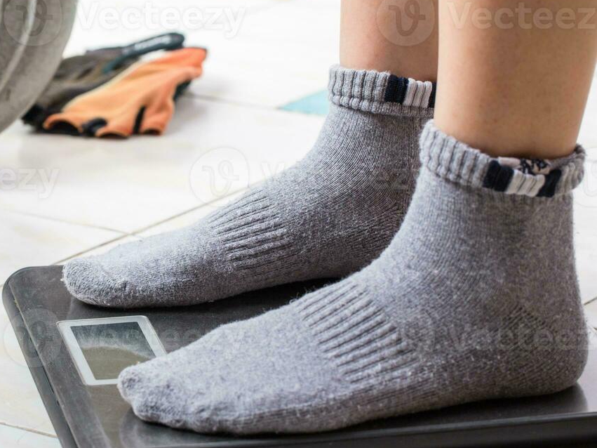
| the orange workout glove z-depth | 125.6 centimeters |
| longer object the ribbed sock cuff at (x=499, y=169) vs the gray sock at (x=405, y=314) | the gray sock |
